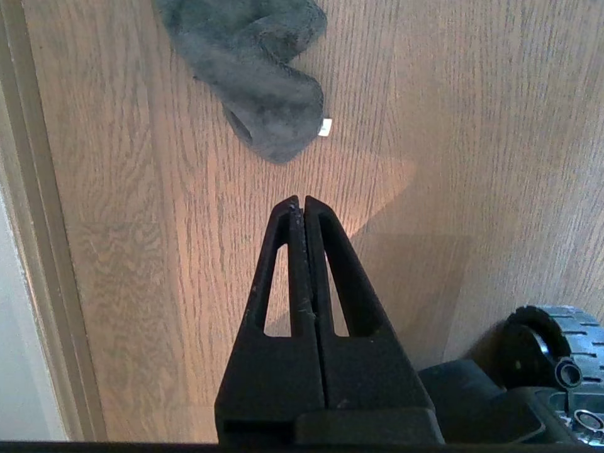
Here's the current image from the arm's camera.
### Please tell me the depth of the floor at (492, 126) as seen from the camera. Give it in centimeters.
About 46.3 cm from the camera.

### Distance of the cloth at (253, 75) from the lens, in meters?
It's about 0.394 m away.

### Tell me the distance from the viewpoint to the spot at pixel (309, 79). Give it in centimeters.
It's 40.9 cm away.

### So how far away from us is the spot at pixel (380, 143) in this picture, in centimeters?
It's 46.2 cm away.

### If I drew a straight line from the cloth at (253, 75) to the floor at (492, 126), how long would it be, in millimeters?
approx 264 mm

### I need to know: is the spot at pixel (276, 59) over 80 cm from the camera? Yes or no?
no

